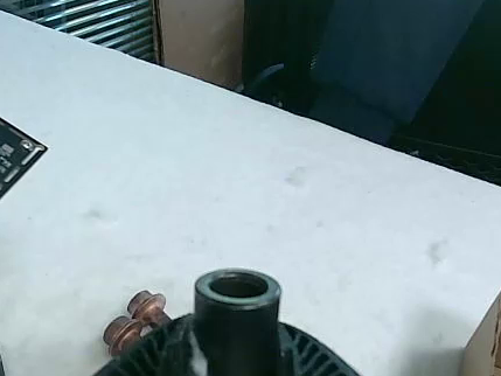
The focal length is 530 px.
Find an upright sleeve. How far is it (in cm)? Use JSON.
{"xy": [238, 306], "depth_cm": 11.8}
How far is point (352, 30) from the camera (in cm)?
45.7
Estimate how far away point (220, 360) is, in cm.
12.1
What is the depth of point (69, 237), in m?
0.305
